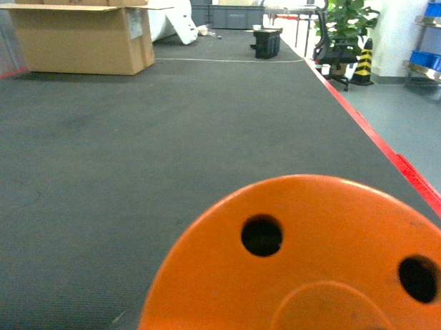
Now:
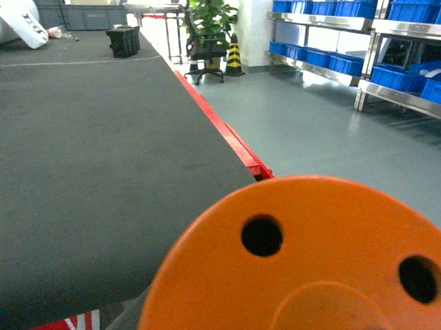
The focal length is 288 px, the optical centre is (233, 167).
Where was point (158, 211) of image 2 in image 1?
hidden
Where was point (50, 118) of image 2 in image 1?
[205, 116]
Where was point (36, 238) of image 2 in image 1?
hidden
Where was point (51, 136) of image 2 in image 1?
[208, 137]
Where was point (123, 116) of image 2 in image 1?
[275, 124]
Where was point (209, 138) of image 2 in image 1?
[381, 171]
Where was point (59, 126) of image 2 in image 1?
[214, 126]
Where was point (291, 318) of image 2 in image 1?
on the gripper
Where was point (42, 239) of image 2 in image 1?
hidden
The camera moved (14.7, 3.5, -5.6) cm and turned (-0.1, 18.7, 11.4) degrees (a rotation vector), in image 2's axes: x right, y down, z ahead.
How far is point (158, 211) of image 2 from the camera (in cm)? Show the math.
In image 1: hidden, so can't triangulate
Depth ≈ 44.8 cm
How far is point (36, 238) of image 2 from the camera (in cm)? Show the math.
In image 1: hidden, so can't triangulate
Depth ≈ 39.3 cm
